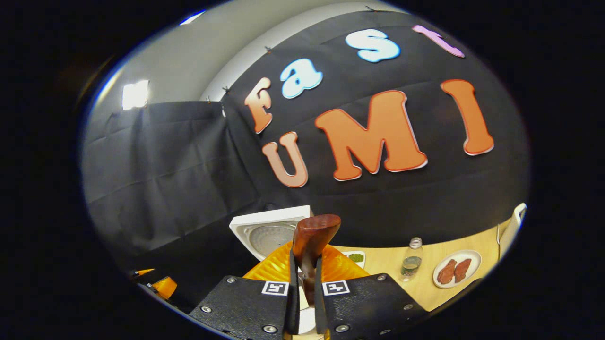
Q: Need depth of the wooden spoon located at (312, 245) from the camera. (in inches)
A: Approx. 3.7in.
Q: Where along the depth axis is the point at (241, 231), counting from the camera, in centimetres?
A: Approx. 32.6cm.
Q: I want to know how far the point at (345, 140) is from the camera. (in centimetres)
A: Approx. 52.0cm.
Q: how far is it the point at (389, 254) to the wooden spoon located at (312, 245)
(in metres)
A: Approx. 0.616m.
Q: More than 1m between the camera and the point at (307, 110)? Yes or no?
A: No.
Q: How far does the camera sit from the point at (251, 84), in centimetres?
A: Approx. 70.6cm.
